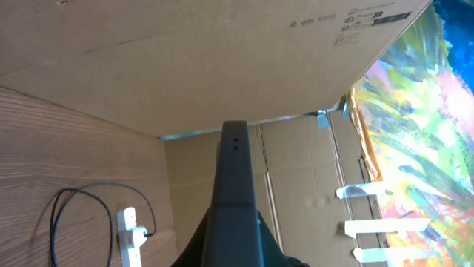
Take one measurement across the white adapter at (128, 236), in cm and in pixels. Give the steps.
Physical span ≈ 6.4 cm
Edge pixels: (119, 238), (144, 235)
Span in pixels = √((144 - 119)² + (238 - 235)²) = 25 px
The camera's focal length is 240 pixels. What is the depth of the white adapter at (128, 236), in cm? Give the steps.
Depth = focal length · physical span / span in pixels = 240 · 6.4 / 25 = 61.4 cm
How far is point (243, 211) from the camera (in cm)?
7.4
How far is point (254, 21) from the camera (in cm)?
38.0
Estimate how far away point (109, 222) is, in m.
0.63
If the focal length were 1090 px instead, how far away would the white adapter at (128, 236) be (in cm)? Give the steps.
Depth = focal length · physical span / span in pixels = 1090 · 6.4 / 25 = 279.0 cm
